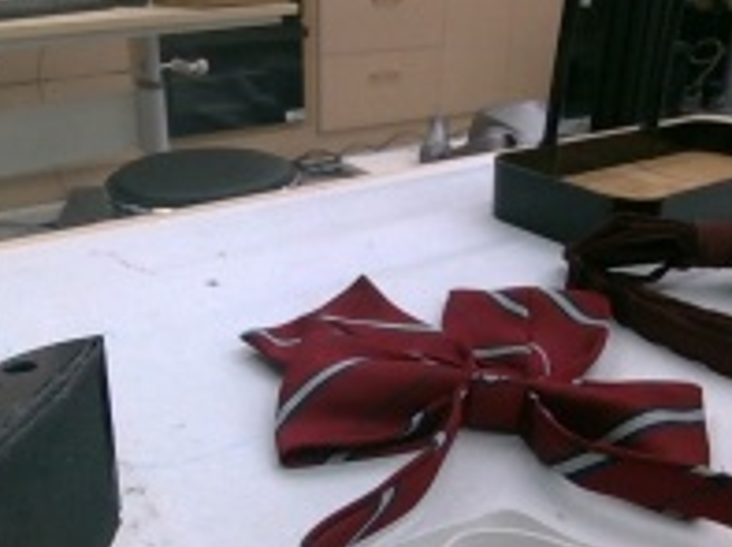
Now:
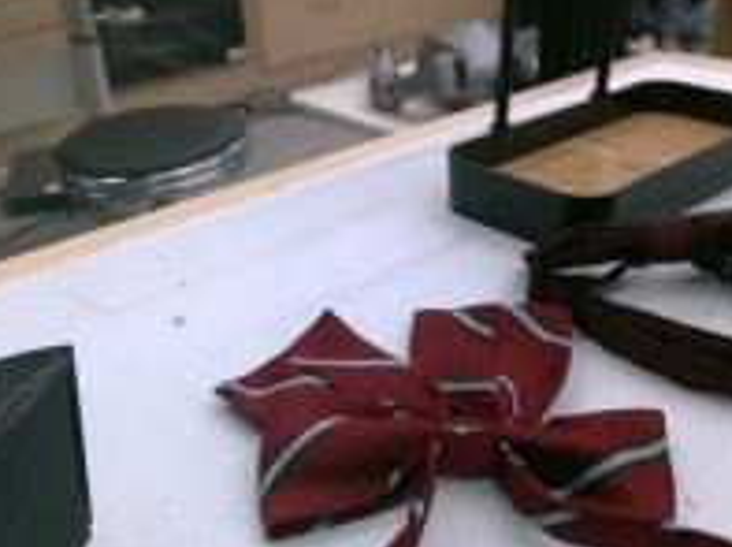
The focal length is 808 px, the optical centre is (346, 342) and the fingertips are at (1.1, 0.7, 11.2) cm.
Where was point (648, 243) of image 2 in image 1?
[692, 242]
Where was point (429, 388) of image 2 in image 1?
[459, 346]
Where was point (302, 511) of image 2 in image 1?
[318, 440]
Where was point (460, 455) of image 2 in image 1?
[486, 404]
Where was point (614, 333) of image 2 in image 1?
[654, 319]
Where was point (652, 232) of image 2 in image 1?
[696, 232]
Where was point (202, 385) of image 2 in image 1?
[229, 333]
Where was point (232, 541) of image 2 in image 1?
[243, 465]
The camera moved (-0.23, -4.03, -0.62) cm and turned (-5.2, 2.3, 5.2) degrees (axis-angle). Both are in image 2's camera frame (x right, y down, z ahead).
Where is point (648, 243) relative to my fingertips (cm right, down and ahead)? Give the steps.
In image 1: (692, 242)
Lens distortion: small
Corrected for the turn = (692, 242) rotated by (5.2, -2.3, -5.2) degrees = (646, 139)
Disparity in y = 139 - 243 = -104 px
Pixels from centre = 139 - 342 = -203 px
Depth = (focal length * move down - pixels from centre * move ahead) / disparity = (808 * (-4.03) - (-203) * (-0.62)) / (-104) = (-3256.24 - 125.86) / (-104) = -3382.1 / (-104) = 32.5 cm
Right of the camera = (x - centre x) * depth / focal length = (648 - 346) * 32.5 / 808 = 12.1 cm
Down from the camera = (y - centre y) * depth / focal length = (243 - 342) * 32.5 / 808 = -4.0 cm
Offset = (right, down, depth) - fingertips = (12.1, -4.0, 32.5) - (1.1, 0.7, 11.2) = (11.0, -4.7, 21.3) cm
Between the fingers? no
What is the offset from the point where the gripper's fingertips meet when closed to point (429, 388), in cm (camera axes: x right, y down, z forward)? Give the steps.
In image 1: (459, 346)
Lens distortion: small
Corrected for the turn = (459, 346) rotated by (5.2, -2.3, -5.2) degrees = (423, 264)
Disparity in y = 264 - 388 = -124 px
Pixels from centre = 264 - 342 = -78 px
Depth = (focal length * move down - pixels from centre * move ahead) / disparity = (808 * (-4.03) - (-78) * (-0.62)) / (-124) = (-3256.24 - 48.36) / (-124) = -3304.6 / (-124) = 26.6 cm
Right of the camera = (x - centre x) * depth / focal length = (429 - 346) * 26.6 / 808 = 2.7 cm
Down from the camera = (y - centre y) * depth / focal length = (388 - 342) * 26.6 / 808 = 1.5 cm
Offset = (right, down, depth) - fingertips = (2.7, 1.5, 26.6) - (1.1, 0.7, 11.2) = (1.6, 0.8, 15.4) cm
Between the fingers? no
